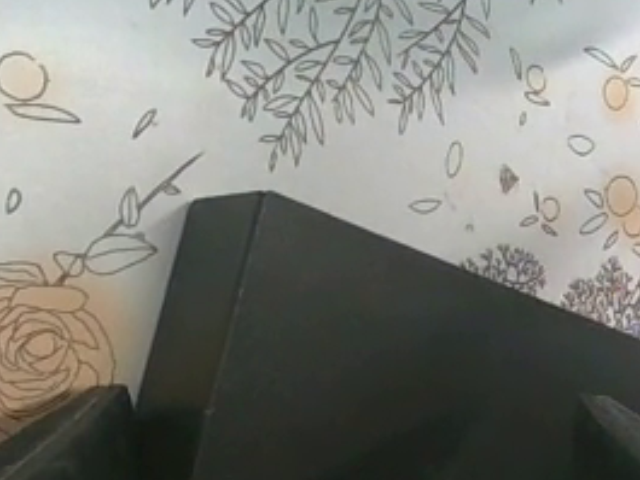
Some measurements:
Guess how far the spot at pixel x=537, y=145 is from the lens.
8.1 in
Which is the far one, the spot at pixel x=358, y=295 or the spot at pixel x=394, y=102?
the spot at pixel x=394, y=102
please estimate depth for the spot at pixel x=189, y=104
6.4 in
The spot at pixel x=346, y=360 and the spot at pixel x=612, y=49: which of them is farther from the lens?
the spot at pixel x=612, y=49
